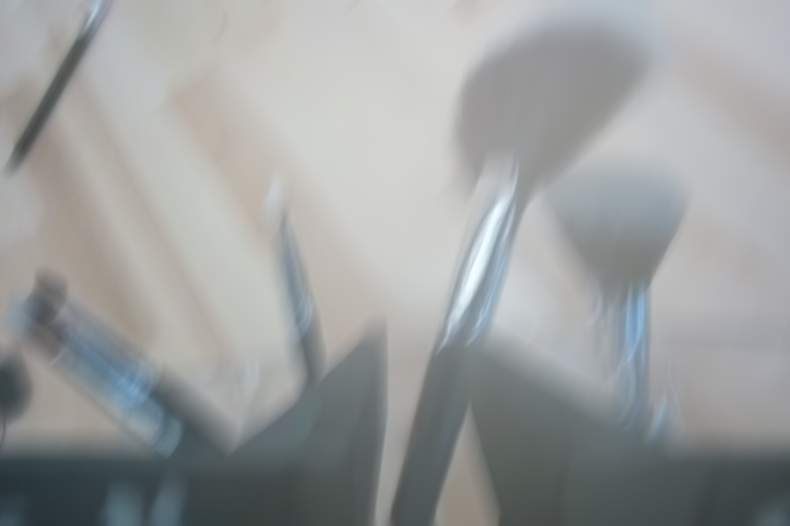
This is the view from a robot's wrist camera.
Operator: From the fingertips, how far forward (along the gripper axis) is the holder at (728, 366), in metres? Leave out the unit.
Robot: 0.071
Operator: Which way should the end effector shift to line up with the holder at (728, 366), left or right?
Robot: right
